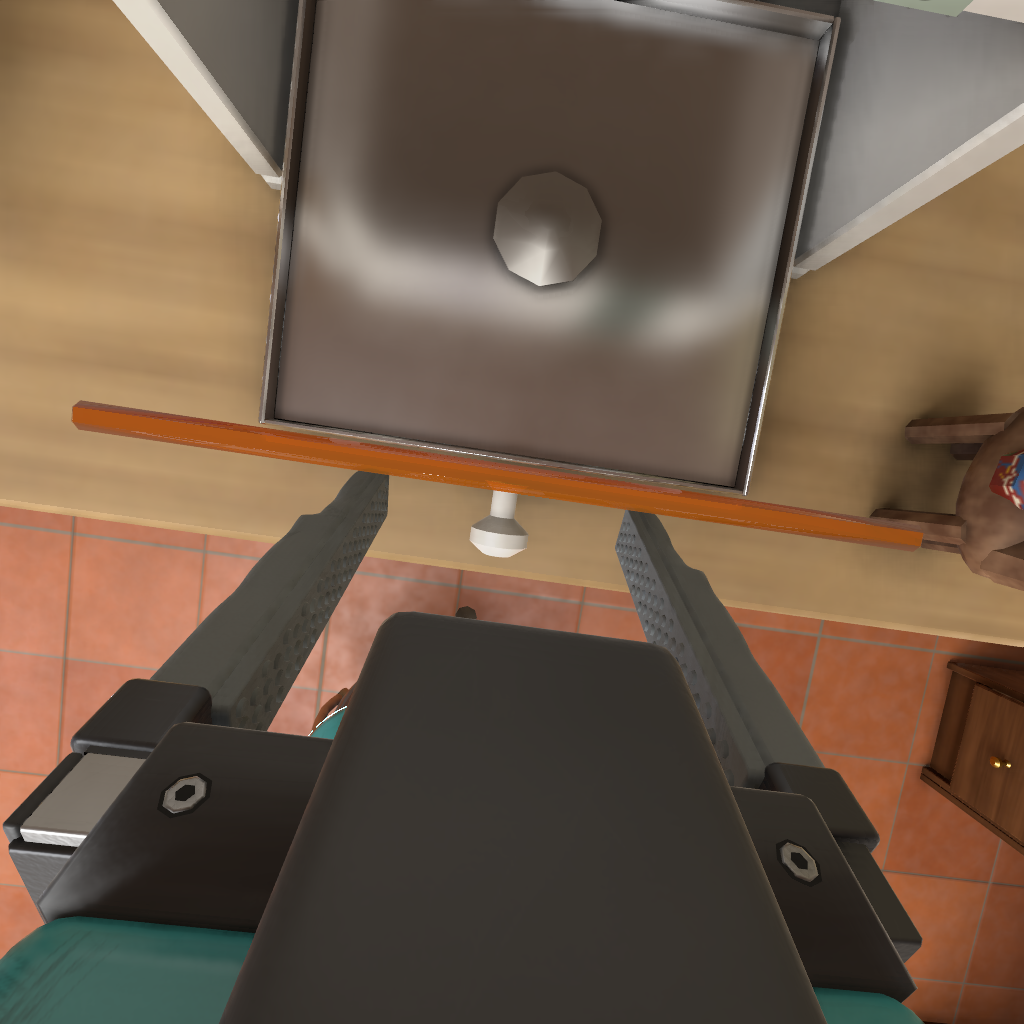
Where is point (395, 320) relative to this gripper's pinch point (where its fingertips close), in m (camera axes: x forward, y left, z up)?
(0.066, 0.054, 0.092)

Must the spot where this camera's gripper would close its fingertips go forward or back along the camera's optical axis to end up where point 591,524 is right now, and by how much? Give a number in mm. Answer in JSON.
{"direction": "forward", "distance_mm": 99}

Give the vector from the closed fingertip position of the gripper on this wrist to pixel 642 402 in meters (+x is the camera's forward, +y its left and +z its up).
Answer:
(0.074, -0.067, 0.054)

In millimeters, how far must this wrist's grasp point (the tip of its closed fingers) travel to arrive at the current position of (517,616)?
1038

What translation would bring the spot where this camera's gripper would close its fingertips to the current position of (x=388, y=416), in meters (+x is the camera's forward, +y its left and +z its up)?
(0.070, 0.059, 0.047)

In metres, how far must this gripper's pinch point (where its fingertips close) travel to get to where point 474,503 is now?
0.10

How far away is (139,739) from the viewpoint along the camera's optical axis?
63 mm

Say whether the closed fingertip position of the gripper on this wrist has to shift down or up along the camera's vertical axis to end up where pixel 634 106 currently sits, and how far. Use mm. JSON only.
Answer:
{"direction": "up", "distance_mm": 191}

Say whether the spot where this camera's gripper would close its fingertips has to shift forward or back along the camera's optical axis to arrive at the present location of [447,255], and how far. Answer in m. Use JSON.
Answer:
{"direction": "forward", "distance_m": 0.064}

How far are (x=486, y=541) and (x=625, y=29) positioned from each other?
0.25 meters

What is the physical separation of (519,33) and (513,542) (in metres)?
0.23

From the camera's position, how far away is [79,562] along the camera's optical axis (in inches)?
44.42

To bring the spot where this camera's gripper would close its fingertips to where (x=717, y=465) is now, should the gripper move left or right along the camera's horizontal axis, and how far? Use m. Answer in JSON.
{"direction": "right", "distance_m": 0.107}

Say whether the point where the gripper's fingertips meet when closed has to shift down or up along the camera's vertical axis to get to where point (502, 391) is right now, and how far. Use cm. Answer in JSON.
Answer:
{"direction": "up", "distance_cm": 5.9}

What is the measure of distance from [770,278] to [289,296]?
0.766 ft

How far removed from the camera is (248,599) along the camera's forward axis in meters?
0.10

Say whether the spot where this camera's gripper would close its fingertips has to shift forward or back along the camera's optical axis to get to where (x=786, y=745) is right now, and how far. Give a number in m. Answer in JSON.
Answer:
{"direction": "back", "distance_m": 0.087}

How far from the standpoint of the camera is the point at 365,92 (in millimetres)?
224

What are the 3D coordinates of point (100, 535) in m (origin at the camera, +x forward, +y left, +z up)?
(1.124, 0.953, -0.054)

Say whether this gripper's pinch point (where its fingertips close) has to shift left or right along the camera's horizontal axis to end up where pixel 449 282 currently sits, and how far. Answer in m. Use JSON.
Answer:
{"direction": "left", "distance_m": 0.028}
